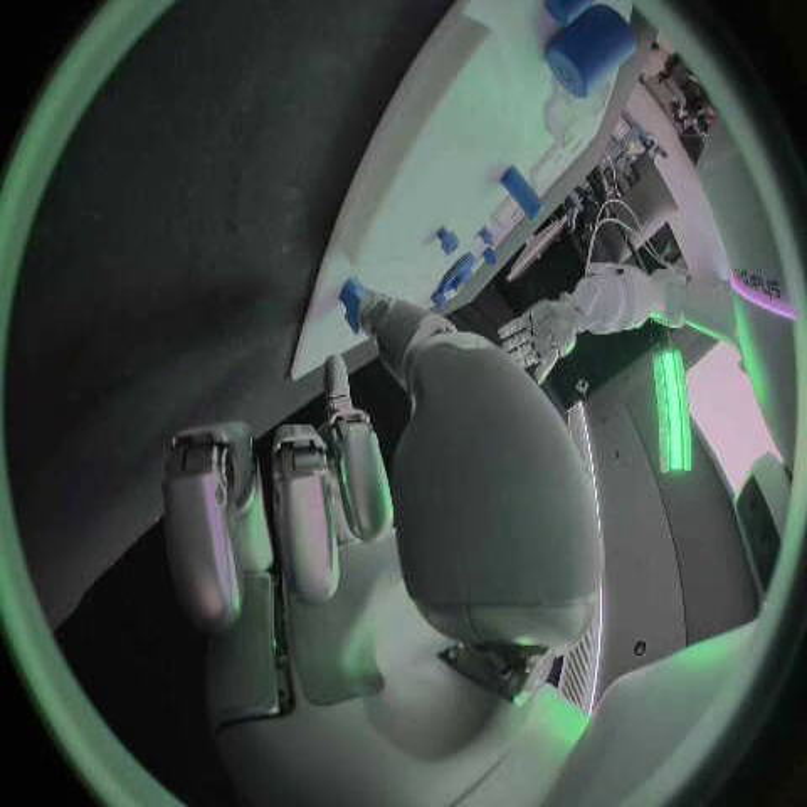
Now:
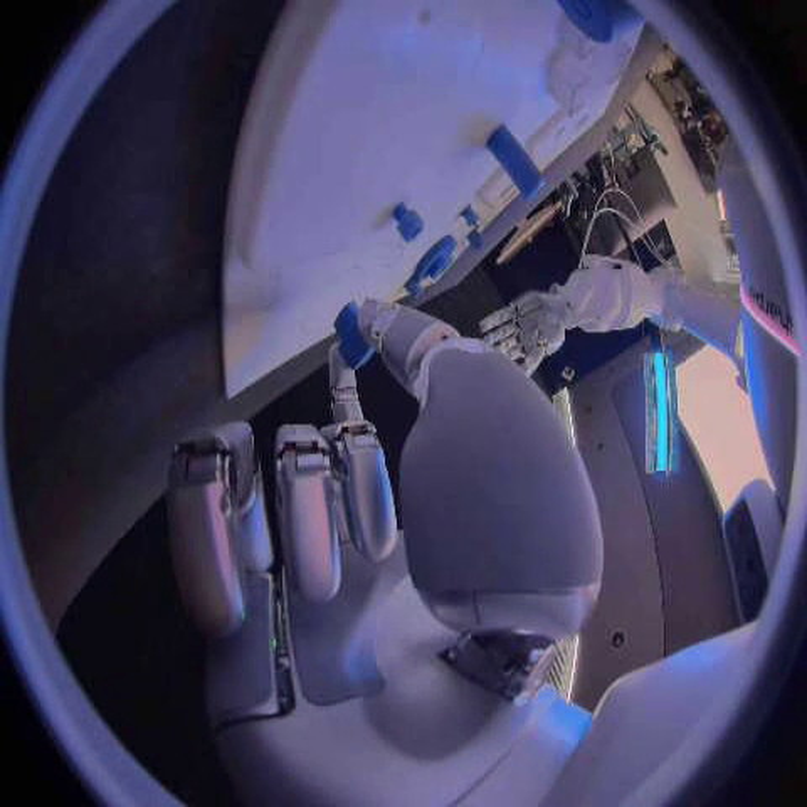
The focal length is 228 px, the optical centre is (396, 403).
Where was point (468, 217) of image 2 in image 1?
[484, 237]
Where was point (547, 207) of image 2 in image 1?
[553, 223]
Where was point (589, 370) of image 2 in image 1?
[603, 382]
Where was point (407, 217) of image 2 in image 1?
[448, 237]
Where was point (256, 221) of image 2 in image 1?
[366, 228]
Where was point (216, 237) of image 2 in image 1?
[327, 236]
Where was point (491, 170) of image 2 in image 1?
[502, 198]
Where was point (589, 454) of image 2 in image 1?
[604, 463]
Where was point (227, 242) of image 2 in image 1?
[336, 241]
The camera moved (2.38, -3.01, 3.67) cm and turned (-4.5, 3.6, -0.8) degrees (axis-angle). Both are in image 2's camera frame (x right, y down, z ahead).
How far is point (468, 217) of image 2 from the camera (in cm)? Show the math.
In image 1: (484, 237)
Lens distortion: too large to triangulate
Depth ≈ 20.2 cm
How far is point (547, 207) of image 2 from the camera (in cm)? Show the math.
In image 1: (553, 223)
Lens distortion: too large to triangulate
Depth ≈ 105.7 cm
